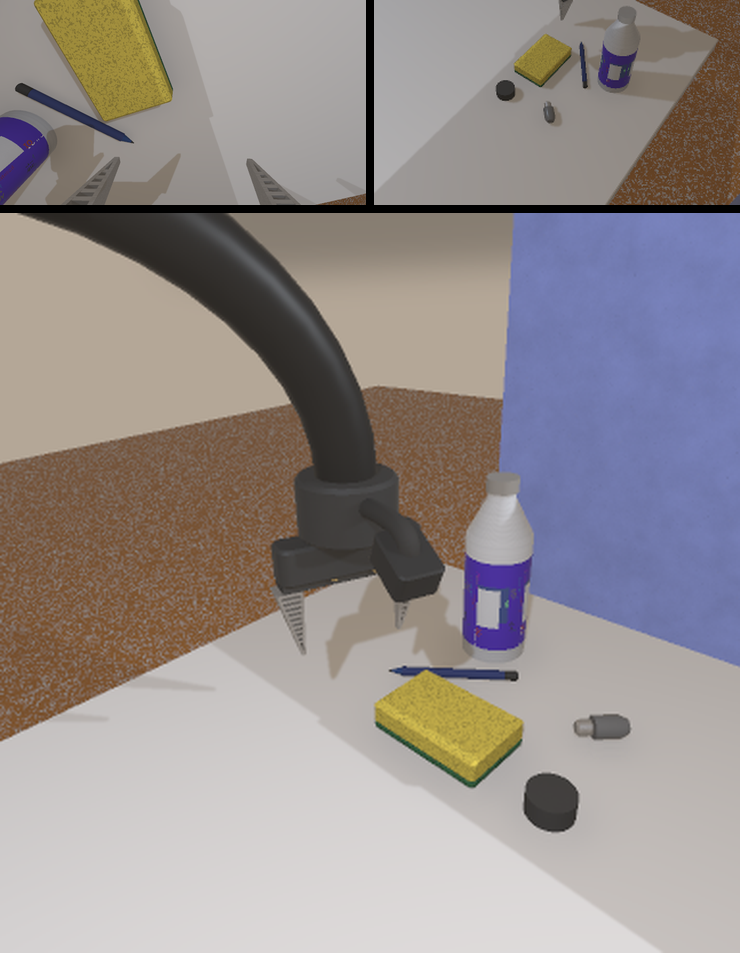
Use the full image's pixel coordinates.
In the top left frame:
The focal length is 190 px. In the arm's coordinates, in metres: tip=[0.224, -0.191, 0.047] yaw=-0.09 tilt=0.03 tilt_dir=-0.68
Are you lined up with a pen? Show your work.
Pen: at (71, 112)
Where the gripper would land: (182, 105)
Gap right in the picture ≈ -0.112 m
Gap up in the picture ≈ -0.005 m
Picture right, in the arm's axes = (cos(yaw), sin(yaw)) = (cos(-0.09), sin(-0.09)) = (0.996, -0.090)
Picture up, in the arm's axes = (-sin(yaw), cos(yaw)) = (0.090, 0.996)
Move = gap right × picture right + gap up × picture up = -0.112 × (0.996, -0.090) + (-0.005) × (0.090, 0.996) = (-0.112, 0.005) m
Target = tip + move = (0.224, -0.191) + (-0.112, 0.005) = (0.112, -0.186) m
Length of the move = √((-0.112)² + 0.005²) = 0.112 m
Lined up (within 0.02 m)? 0.112 ≥ 0.02, so no
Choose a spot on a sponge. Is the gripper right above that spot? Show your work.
Sponge: at (109, 53)
Where the gripper would land: (182, 105)
Gap right in the picture ≈ -0.058 m
Gap up in the picture ≈ 0.057 m
Picture right, in the arm's axes = (cos(yaw), sin(yaw)) = (cos(-0.09), sin(-0.09)) = (0.996, -0.090)
Picture up, in the arm's axes = (-sin(yaw), cos(yaw)) = (0.090, 0.996)
Move = gap right × picture right + gap up × picture up = -0.058 × (0.996, -0.090) + 0.057 × (0.090, 0.996) = (-0.053, 0.062) m
Target = tip + move = (0.224, -0.191) + (-0.053, 0.062) = (0.171, -0.129) m
Length of the move = √((-0.053)² + 0.062²) = 0.082 m
Lined up (within 0.02 m)? 0.082 ≥ 0.02, so no
